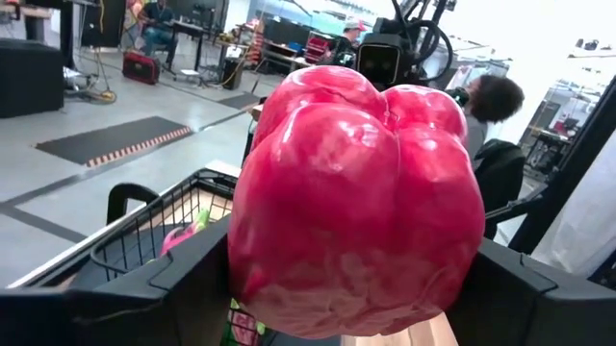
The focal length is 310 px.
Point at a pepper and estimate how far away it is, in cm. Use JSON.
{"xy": [356, 201], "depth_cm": 6.8}
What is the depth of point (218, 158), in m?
3.05
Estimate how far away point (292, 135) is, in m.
0.07
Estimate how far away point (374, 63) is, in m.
0.38
